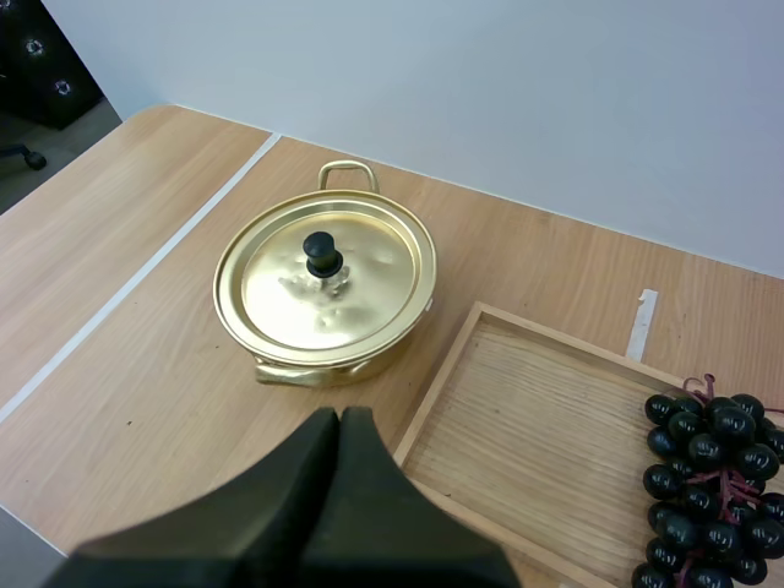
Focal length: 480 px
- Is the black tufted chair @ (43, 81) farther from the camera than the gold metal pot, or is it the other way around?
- the black tufted chair
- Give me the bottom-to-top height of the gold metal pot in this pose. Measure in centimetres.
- 9.8 centimetres
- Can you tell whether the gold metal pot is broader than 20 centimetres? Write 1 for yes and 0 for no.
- 0
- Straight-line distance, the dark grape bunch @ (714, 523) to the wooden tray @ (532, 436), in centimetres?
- 11.5 centimetres
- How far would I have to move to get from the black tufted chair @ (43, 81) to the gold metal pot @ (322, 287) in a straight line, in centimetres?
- 213.8 centimetres
